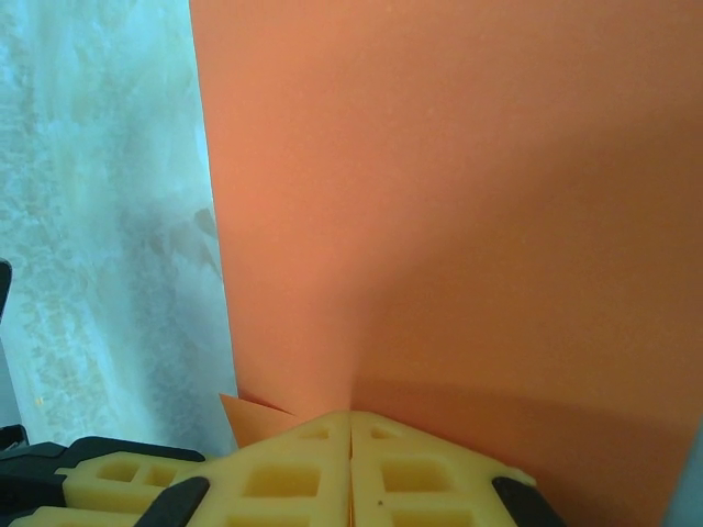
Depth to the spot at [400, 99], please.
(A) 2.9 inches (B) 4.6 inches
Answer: (A)
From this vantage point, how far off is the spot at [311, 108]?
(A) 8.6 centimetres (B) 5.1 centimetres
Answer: (A)
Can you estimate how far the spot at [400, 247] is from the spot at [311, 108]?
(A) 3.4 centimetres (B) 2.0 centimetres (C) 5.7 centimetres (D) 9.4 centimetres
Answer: (A)
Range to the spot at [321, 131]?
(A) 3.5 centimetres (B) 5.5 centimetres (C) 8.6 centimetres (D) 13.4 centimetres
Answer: (C)
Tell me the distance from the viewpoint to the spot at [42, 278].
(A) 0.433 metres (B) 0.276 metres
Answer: (B)
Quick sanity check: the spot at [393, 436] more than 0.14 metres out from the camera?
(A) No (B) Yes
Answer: (A)
